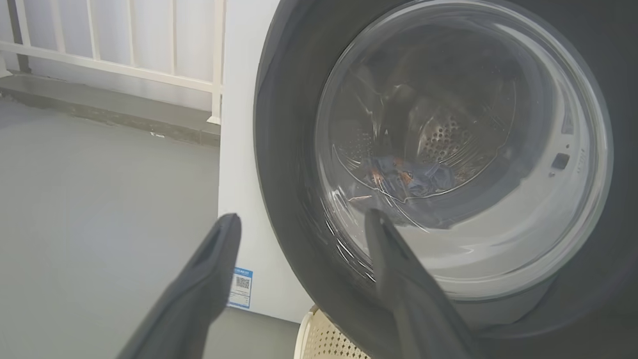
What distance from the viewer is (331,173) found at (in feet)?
1.543

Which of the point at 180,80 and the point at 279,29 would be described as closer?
the point at 279,29

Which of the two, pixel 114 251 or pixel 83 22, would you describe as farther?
pixel 83 22

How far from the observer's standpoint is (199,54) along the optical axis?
44.39 inches

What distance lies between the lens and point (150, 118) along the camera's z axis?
1238 millimetres

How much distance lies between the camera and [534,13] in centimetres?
32.5

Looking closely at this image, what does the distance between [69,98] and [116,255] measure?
3.109 ft

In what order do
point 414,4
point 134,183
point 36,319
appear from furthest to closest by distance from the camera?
point 134,183 > point 36,319 > point 414,4

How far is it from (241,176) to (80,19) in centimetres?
120.6

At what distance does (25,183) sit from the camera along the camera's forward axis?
0.892 meters

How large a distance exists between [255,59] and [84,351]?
579 mm

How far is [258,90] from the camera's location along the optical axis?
39.3 cm

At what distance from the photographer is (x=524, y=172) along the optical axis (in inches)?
17.48

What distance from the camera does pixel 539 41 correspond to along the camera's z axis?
13.77 inches

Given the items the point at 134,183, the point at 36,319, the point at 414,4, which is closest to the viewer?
the point at 414,4

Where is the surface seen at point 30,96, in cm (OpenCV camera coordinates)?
(-126.5, -36.0, 126.3)

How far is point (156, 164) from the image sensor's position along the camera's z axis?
1.102 m

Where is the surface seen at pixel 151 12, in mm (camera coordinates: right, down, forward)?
(-611, -609, 1067)

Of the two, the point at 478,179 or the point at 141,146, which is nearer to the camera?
the point at 478,179

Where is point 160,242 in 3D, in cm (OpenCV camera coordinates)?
(-40.3, 16.2, 78.5)

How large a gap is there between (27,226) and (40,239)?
7.4 cm

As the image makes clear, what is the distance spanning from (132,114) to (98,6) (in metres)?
0.420

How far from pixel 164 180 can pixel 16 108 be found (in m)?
0.935
